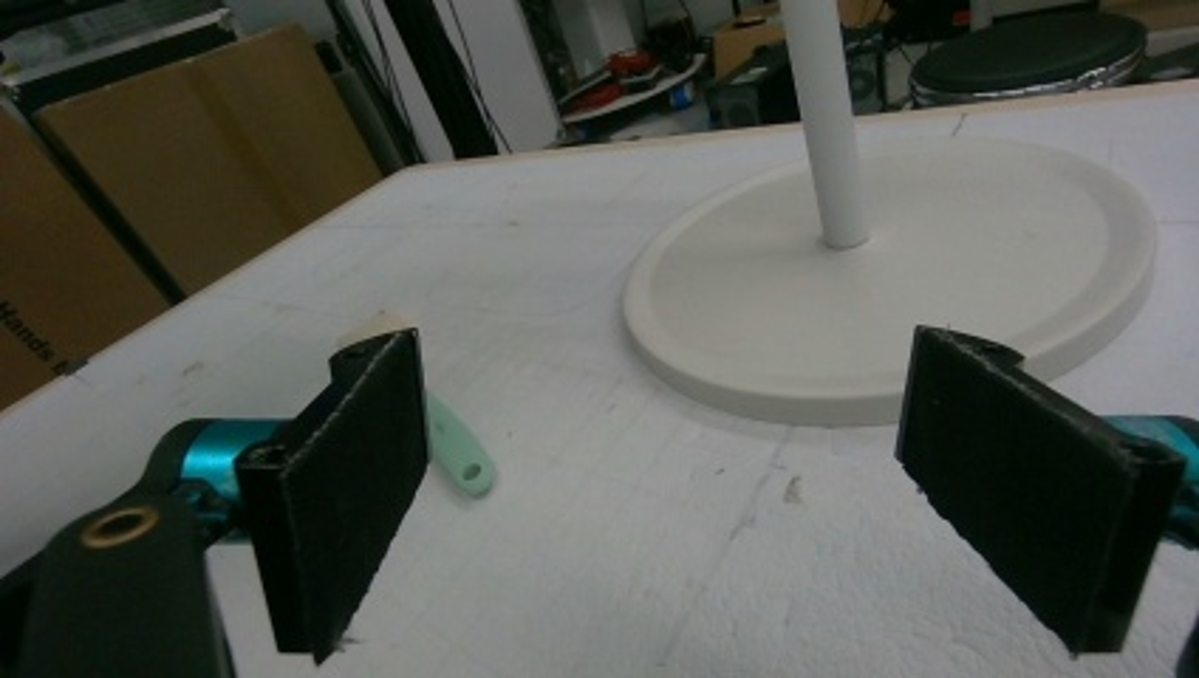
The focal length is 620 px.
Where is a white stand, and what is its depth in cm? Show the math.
Location: (1005, 255)
Edge pixels: (648, 250), (1136, 313)
Apparent span = sqrt((1136 - 648)**2 + (313 - 250)**2) = 492 px
True span ~ 19.7 cm
Depth = focal length * true span / apparent span = 620 * 19.7 / 492 = 24.8 cm
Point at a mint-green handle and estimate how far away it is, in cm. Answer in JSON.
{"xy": [456, 447], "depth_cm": 24.8}
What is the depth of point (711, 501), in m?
0.195
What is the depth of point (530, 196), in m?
0.505
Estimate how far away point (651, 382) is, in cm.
25.4
